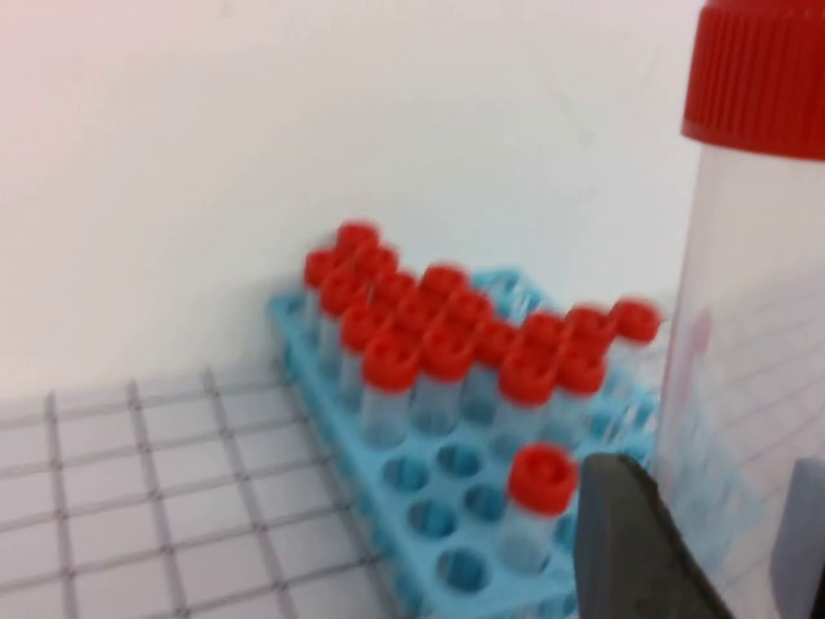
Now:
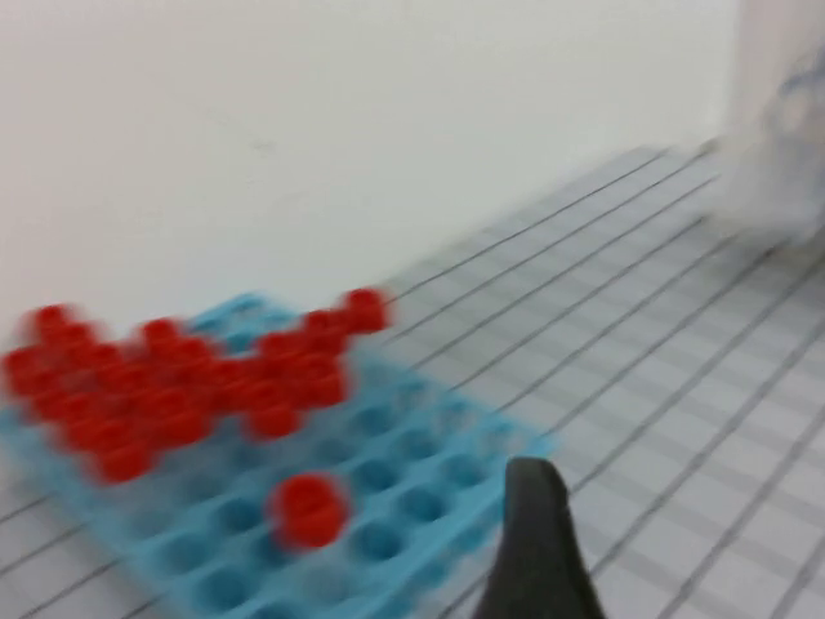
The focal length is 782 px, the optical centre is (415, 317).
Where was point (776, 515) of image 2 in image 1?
out of view
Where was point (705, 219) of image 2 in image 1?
out of view
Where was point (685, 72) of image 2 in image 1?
out of view
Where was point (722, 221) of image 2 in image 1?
out of view
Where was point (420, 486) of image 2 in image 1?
hidden
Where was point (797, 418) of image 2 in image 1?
out of view
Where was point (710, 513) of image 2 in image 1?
out of view
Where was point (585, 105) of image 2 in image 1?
out of view
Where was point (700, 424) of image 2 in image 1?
out of view
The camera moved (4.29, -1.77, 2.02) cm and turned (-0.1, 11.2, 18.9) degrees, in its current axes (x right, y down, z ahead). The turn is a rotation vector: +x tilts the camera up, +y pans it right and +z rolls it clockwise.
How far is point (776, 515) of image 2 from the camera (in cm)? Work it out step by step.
Match in image 1: out of view, so can't triangulate
Depth ≈ 40.9 cm
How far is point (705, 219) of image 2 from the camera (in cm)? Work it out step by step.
Match in image 1: out of view, so can't triangulate
Depth ≈ 73.8 cm
